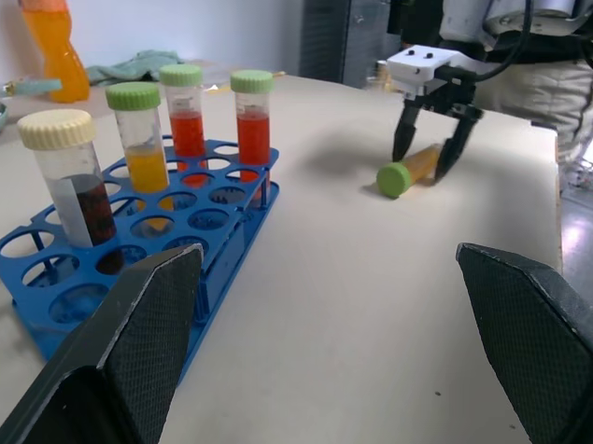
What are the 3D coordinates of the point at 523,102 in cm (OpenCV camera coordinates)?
(55.3, -29.3, 89.4)

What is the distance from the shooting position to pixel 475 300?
9.3 cm

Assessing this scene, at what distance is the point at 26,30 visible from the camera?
606 mm

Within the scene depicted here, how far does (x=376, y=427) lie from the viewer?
17.7 cm

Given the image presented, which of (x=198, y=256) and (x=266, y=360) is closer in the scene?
(x=198, y=256)

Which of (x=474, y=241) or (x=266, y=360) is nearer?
(x=266, y=360)

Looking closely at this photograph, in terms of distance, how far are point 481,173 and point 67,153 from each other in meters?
0.421

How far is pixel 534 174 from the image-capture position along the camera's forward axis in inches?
17.67

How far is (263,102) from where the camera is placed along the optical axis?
299mm

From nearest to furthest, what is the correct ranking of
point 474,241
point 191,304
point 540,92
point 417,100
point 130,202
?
point 191,304, point 130,202, point 474,241, point 417,100, point 540,92

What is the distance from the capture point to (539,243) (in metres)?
0.322

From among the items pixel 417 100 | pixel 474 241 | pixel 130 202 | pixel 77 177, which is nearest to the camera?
pixel 77 177

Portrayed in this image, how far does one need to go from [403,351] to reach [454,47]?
0.322 meters

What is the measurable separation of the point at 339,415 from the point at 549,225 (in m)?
0.293

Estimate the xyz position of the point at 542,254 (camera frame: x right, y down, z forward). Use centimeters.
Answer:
(20.8, 2.7, 31.0)

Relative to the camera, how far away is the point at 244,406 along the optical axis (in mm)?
183

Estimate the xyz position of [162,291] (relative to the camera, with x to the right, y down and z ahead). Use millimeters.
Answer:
(-27, 14, 75)

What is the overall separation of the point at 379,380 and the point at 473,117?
0.281 meters

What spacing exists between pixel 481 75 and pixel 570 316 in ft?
1.131

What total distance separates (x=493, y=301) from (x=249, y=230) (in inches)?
9.07

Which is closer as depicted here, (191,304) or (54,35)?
(191,304)

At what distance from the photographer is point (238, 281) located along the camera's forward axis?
260 mm

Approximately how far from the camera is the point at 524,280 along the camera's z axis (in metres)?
0.072
